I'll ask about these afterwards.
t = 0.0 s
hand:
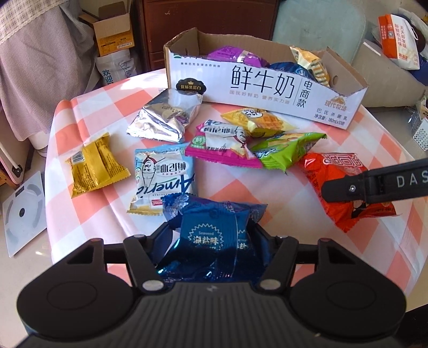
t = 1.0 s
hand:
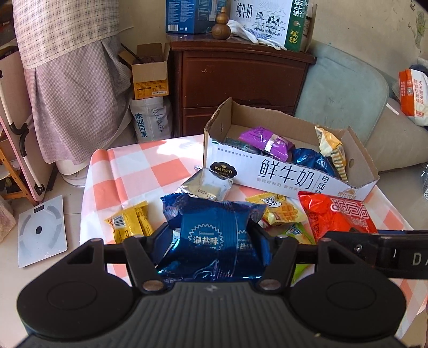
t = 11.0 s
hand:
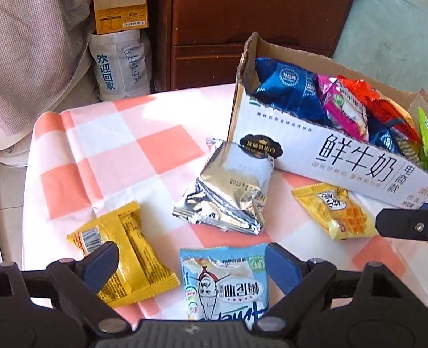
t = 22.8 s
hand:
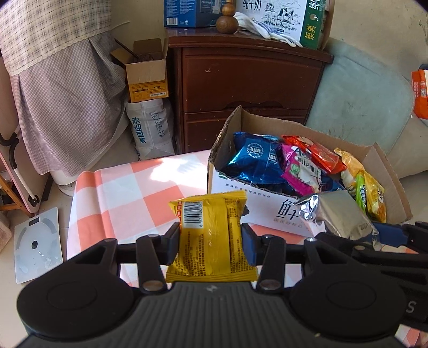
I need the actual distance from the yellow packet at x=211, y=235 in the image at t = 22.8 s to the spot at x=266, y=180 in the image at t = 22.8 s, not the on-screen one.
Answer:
12.7 centimetres
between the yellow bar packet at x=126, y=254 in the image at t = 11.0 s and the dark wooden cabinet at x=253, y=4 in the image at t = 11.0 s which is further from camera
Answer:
the dark wooden cabinet
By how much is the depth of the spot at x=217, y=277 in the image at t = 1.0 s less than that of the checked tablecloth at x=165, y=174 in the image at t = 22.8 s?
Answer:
20.9 centimetres
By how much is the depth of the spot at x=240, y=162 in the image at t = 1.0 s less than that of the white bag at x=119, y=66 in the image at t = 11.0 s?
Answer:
33.7 centimetres
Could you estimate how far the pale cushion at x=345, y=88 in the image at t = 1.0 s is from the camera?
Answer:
45.1 centimetres
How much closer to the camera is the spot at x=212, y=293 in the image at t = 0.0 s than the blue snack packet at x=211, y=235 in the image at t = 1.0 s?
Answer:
5.2 centimetres
